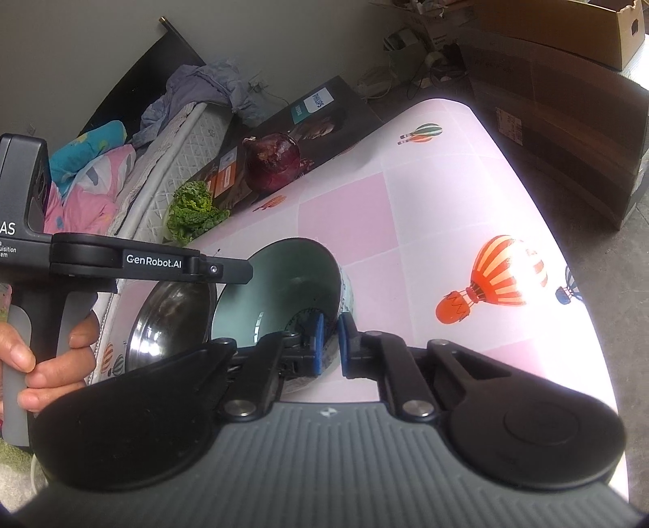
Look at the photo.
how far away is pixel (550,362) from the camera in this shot 14.0 centimetres
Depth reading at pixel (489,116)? 76.8 centimetres
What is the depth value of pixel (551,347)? 14.6 centimetres
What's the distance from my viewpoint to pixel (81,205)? 71.5 centimetres
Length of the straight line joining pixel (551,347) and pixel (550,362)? 1.0 centimetres
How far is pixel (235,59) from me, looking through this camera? 133.7 centimetres
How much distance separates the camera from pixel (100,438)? 3.6 centimetres
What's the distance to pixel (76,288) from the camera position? 11.6 centimetres
